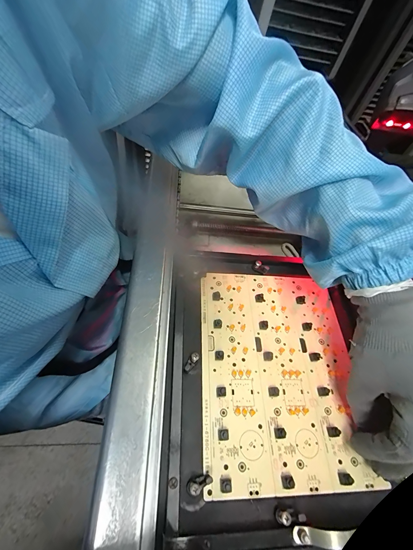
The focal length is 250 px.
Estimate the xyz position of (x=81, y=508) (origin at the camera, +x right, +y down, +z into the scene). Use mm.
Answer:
(-341, 638, 675)

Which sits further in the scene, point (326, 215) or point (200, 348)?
point (200, 348)

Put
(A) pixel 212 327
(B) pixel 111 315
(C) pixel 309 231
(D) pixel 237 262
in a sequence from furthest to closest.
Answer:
(B) pixel 111 315 → (D) pixel 237 262 → (A) pixel 212 327 → (C) pixel 309 231

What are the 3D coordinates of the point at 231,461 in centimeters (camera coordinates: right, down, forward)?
(2.1, 16.2, 21.5)

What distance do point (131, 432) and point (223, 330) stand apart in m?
0.130

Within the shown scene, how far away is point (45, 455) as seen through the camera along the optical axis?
0.718 m

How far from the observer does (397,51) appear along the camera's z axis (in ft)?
2.479

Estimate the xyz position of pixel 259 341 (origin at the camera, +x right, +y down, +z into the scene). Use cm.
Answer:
(6.0, 7.5, 27.8)

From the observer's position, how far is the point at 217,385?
0.247m

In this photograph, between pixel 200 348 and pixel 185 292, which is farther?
pixel 185 292

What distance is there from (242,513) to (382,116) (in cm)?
46.9

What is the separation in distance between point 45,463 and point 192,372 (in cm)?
77.7

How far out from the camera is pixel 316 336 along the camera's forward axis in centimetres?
29.0

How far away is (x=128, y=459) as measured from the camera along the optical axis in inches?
7.73

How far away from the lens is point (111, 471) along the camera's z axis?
0.628ft

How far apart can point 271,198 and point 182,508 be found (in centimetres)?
27.3

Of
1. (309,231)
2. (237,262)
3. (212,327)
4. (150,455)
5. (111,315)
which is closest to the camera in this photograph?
(150,455)

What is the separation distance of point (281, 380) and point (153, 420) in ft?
0.434

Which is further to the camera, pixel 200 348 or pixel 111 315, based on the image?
pixel 111 315

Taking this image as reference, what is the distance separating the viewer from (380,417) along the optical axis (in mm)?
218

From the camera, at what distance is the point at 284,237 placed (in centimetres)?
48.9

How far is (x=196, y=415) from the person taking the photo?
229 mm
